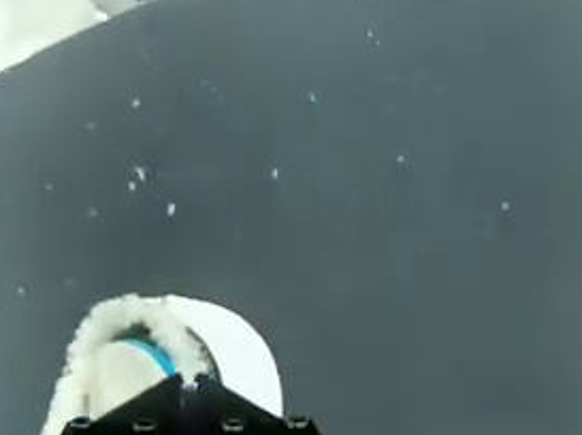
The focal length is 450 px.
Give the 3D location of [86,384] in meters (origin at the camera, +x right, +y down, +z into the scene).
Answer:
(-0.070, 0.060, 0.139)

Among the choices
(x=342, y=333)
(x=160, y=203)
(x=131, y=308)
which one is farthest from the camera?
(x=160, y=203)

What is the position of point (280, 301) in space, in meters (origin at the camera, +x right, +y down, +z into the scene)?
(-0.004, 0.034, 0.179)

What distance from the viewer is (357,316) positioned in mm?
172

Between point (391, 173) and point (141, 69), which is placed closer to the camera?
point (391, 173)

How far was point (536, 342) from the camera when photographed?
0.506 ft

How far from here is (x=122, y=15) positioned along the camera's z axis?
0.22 metres

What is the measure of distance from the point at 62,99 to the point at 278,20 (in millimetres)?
126

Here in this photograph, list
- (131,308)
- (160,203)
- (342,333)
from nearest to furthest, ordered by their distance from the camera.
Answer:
(131,308), (342,333), (160,203)

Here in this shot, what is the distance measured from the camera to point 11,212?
218mm

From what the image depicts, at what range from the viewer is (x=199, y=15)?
209 mm

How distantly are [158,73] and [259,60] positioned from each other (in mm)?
52

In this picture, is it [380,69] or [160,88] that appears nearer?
[380,69]

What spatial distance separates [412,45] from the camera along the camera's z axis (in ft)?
0.60

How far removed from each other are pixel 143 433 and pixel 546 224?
16.0 centimetres

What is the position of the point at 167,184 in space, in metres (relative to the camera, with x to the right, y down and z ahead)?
(-0.055, -0.015, 0.198)

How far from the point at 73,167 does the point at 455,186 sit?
18.2 centimetres

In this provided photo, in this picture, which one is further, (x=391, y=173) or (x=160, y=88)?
(x=160, y=88)

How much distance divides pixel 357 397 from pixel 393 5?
0.17 metres

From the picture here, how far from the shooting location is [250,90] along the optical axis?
0.644 feet

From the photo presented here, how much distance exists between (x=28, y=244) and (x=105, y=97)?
0.295ft

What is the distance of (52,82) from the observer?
226 millimetres

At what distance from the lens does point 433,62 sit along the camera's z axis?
0.18 meters
